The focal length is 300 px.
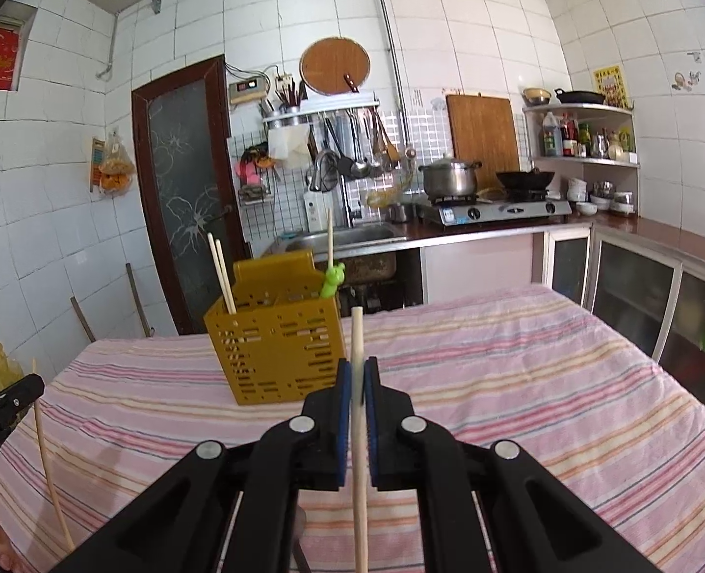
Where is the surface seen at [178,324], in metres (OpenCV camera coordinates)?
(-1.151, 0.248, 1.760)

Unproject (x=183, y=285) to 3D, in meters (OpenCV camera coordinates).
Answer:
(-1.057, -0.008, 1.687)

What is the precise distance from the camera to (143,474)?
22.8 cm

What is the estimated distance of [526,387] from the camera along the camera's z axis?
0.967ft

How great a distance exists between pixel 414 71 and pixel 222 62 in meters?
1.086

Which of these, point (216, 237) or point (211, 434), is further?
point (216, 237)

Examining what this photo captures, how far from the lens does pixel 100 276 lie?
1.301m

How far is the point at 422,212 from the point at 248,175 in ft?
2.971

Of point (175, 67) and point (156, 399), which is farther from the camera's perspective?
point (175, 67)

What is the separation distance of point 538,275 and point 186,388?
4.531 feet

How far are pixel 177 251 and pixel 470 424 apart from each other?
1.825 meters

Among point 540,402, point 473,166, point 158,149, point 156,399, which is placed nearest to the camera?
point 540,402

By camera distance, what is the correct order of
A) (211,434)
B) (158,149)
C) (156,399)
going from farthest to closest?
(158,149) > (156,399) > (211,434)

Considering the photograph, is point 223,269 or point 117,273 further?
point 117,273

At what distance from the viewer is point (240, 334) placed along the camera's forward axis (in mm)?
320

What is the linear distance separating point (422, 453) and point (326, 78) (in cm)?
171.0

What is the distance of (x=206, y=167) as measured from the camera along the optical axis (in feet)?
4.794

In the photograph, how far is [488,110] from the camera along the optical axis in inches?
55.95

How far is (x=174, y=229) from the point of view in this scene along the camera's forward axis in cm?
156.6

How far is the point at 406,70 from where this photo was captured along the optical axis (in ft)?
4.405

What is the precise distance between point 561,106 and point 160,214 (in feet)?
8.121

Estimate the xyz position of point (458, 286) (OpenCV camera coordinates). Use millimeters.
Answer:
(435, -1, 1191)

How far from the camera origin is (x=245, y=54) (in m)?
1.241
